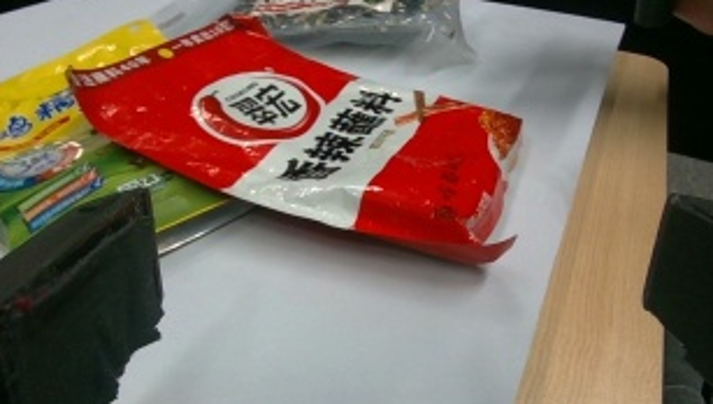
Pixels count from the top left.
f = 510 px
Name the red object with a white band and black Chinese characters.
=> A food seasoning packet
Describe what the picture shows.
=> A red packet with Chinese writing lies on a white surface, overlapping yellow and green packaging, with a clear bag behind it and dark gripper jaws at the sides.
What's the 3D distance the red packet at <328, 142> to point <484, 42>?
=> 23.0cm
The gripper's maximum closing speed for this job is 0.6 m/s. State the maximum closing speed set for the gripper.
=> The maximum closing speed is 0.6 m/s.
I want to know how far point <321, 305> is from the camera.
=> 20.1cm
